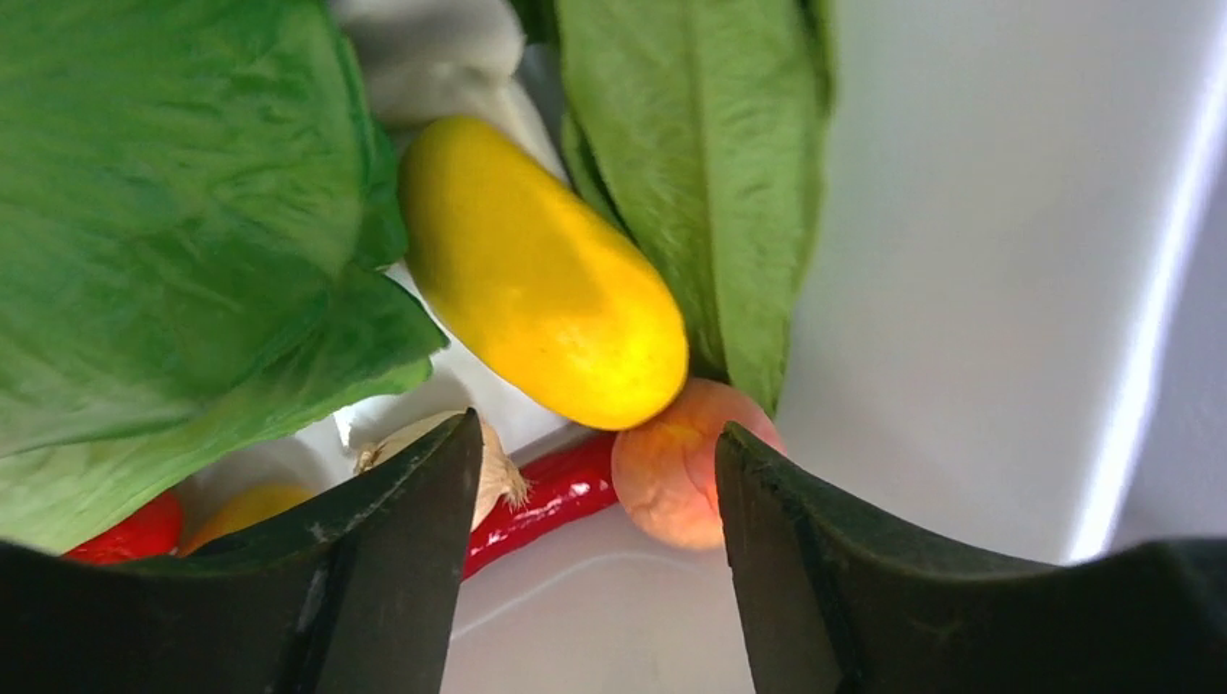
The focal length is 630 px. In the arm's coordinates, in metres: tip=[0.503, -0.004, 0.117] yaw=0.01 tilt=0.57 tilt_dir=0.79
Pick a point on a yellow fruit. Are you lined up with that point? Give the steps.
Yellow fruit: at (543, 275)
Going straight down, the gripper lands at: (539, 359)
Error right in the image ≈ 0.002 m
Error up in the image ≈ 0.025 m
Image right, in the arm's axes = (cos(yaw), sin(yaw)) = (cos(0.01), sin(0.01)) = (1.000, 0.010)
Image up, in the arm's axes = (-sin(yaw), cos(yaw)) = (-0.010, 1.000)
Move = error right × image right + error up × image up = 0.002 × (1.000, 0.010) + 0.025 × (-0.010, 1.000) = (0.002, 0.025) m
Target = tip + move = (0.503, -0.004) + (0.002, 0.025) = (0.505, 0.021) m
Length of the move = √(0.002² + 0.025²) = 0.025 m
Lined up (within 0.02 m)? 0.025 ≥ 0.02, so no
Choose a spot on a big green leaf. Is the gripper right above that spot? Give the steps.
Big green leaf: at (174, 232)
Going straight down, the gripper lands at: (539, 359)
Error right in the image ≈ -0.072 m
Error up in the image ≈ 0.056 m
Image right, in the arm's axes = (cos(yaw), sin(yaw)) = (cos(0.01), sin(0.01)) = (1.000, 0.010)
Image up, in the arm's axes = (-sin(yaw), cos(yaw)) = (-0.010, 1.000)
Move = error right × image right + error up × image up = -0.072 × (1.000, 0.010) + 0.056 × (-0.010, 1.000) = (-0.073, 0.055) m
Target = tip + move = (0.503, -0.004) + (-0.073, 0.055) = (0.430, 0.051) m
Length of the move = √((-0.073)² + 0.055²) = 0.091 m
Lined up (within 0.02 m)? 0.091 ≥ 0.02, so no
